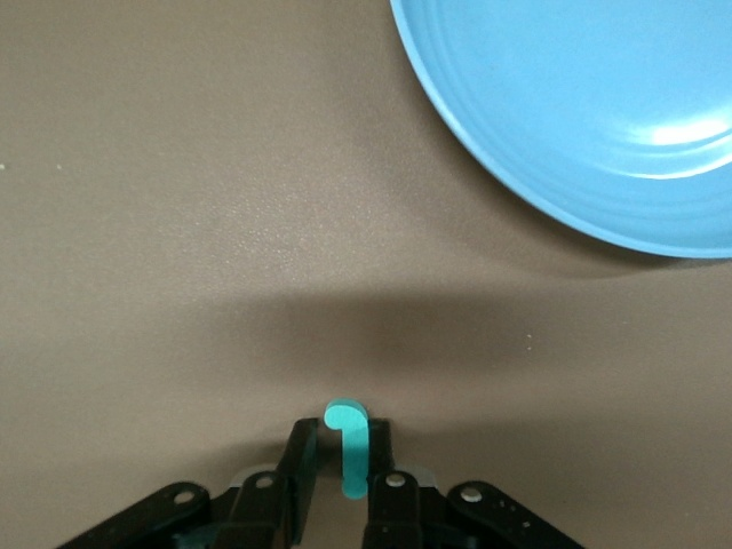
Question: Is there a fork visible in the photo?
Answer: No, there is no fork visible in the photo.

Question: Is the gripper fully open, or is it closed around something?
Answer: The gripper is closed around a small turquoise object.

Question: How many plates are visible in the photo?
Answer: One plate.

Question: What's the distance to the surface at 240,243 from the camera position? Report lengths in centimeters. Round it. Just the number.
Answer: 16

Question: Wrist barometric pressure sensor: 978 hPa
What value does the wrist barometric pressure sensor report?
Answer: The wrist barometric pressure sensor reports 978 hPa.

